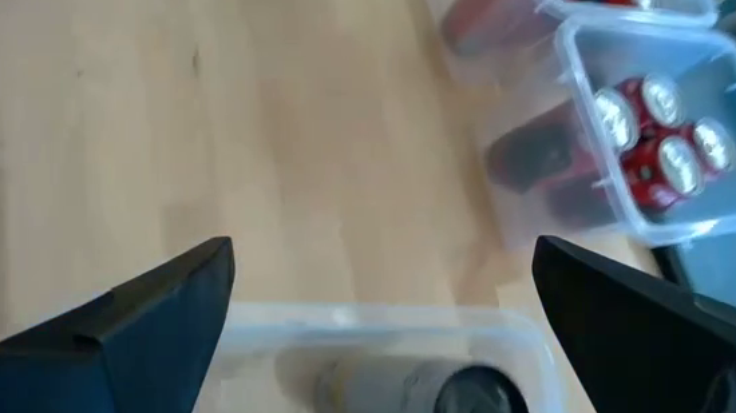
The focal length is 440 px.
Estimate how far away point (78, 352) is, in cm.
5.6
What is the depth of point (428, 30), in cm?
49.2
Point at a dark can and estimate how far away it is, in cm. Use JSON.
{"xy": [380, 392], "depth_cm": 24.9}
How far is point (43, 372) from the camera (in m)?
0.048
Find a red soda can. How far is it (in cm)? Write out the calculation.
Position in the image: (663, 170)
Edge pixels: (650, 139), (675, 202)
Apparent size = sqrt((675 - 650)**2 + (202 - 139)**2) = 68 px
Physical size ~ 5.9 cm
Depth = focal length * physical size / apparent size = 440 * 5.9 / 68 = 38.2 cm
